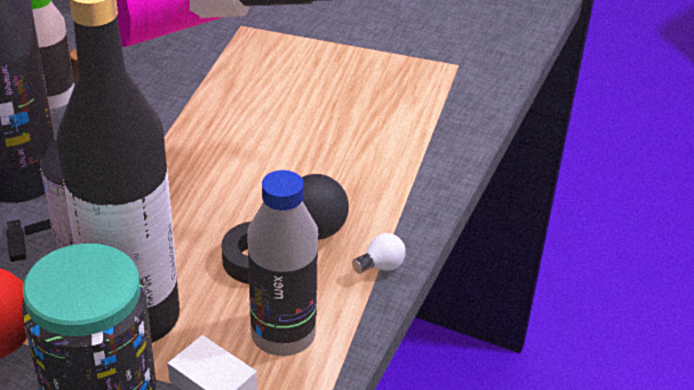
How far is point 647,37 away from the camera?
2424 mm

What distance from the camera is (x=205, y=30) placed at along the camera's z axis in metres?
1.240

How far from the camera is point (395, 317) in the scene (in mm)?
917

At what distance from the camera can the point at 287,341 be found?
0.869m

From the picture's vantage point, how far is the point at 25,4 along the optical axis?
91.2cm

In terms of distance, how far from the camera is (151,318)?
868mm

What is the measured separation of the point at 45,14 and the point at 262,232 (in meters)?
0.396

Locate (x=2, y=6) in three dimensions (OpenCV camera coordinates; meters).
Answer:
(-0.279, -0.153, 0.891)

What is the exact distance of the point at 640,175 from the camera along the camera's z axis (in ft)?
6.769

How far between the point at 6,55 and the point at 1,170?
122 mm

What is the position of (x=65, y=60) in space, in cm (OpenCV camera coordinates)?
(-28.1, -13.5, 110.0)

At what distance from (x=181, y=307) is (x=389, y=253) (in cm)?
17.9

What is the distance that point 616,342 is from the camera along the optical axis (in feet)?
5.734

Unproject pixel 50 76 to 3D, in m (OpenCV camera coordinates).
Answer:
(-0.294, -0.118, 1.095)

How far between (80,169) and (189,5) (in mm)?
221

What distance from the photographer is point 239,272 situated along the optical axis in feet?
3.064
